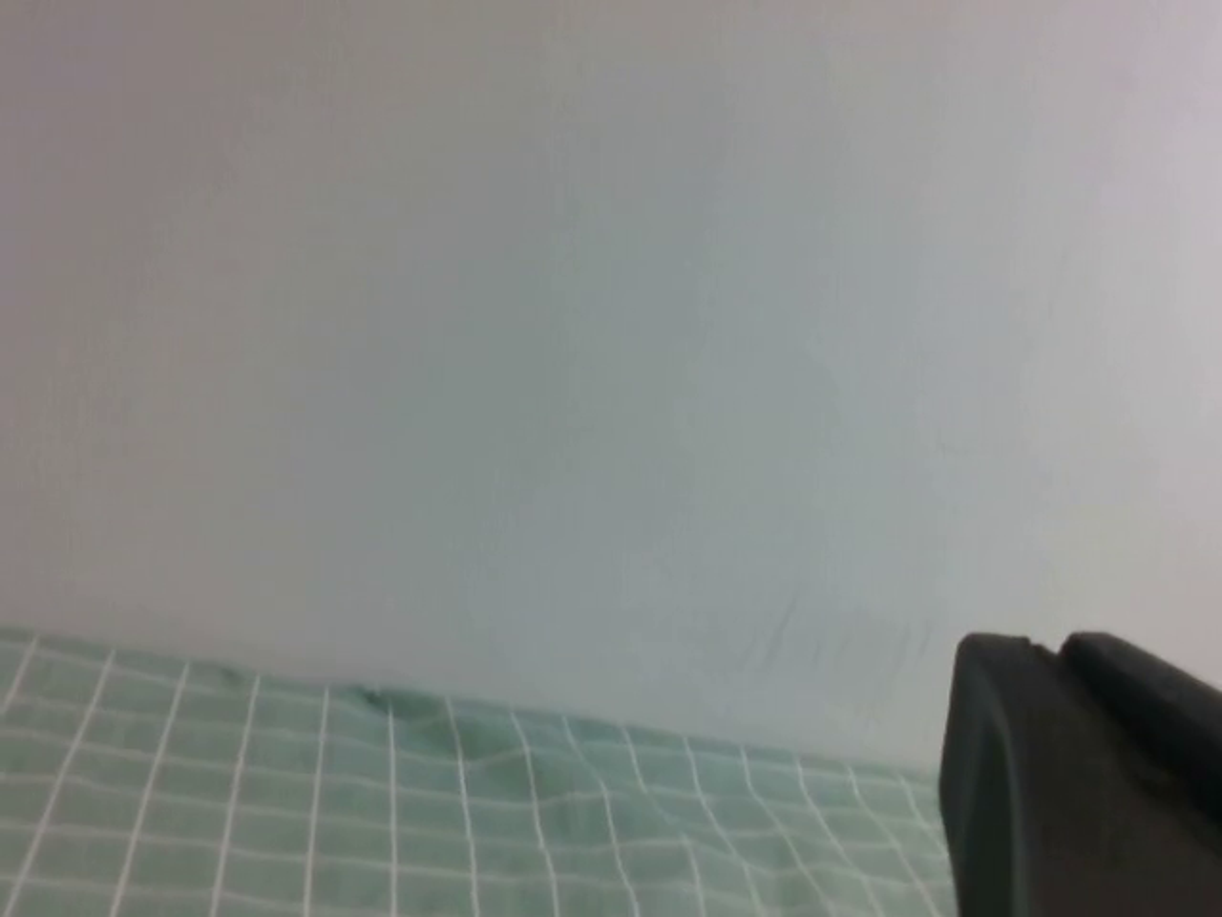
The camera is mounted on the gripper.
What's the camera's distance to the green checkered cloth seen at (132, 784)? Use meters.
0.675 metres

